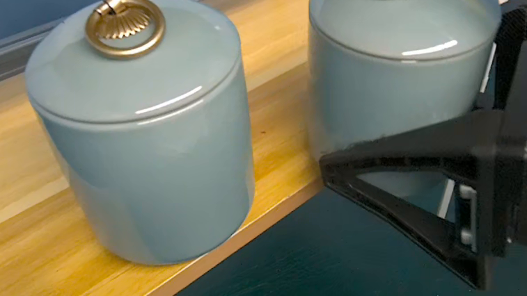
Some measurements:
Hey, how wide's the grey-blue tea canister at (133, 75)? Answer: I'd say 0.066 meters.
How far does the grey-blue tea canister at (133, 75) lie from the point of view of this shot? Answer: Around 0.142 meters.
